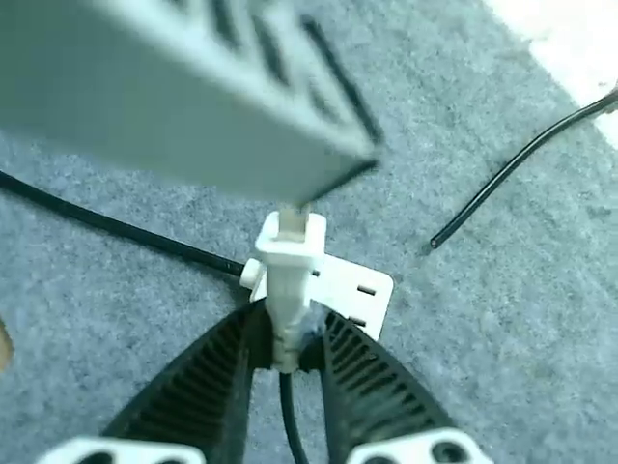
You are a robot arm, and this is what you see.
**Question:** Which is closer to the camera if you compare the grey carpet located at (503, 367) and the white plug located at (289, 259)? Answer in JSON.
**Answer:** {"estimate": "white plug"}

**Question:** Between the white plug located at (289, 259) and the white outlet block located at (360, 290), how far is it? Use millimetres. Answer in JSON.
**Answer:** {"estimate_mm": 76}

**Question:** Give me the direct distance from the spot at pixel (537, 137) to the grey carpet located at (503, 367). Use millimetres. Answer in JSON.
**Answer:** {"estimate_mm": 108}

